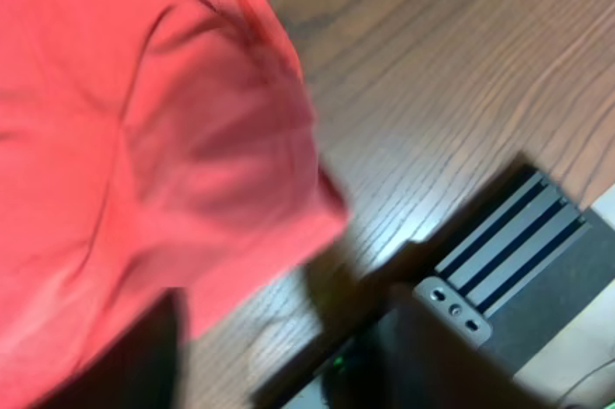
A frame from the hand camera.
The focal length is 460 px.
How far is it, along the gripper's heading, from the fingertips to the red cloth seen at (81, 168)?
about 0.234 m

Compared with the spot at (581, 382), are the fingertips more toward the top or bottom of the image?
top

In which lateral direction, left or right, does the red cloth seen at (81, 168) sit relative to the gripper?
left

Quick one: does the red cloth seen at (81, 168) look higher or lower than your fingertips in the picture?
higher

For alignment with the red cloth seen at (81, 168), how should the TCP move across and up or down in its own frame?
left by 0.155 m, down by 0.081 m

